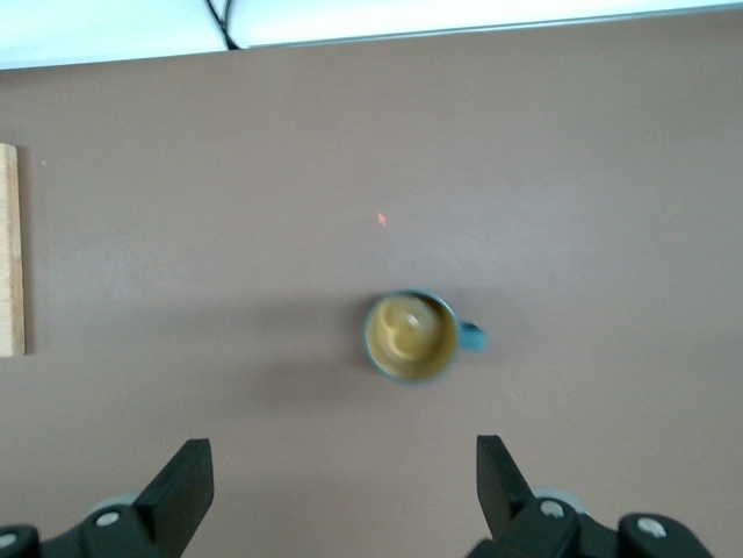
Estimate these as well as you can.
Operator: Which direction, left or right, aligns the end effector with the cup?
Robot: right
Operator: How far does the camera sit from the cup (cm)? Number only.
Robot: 46.4
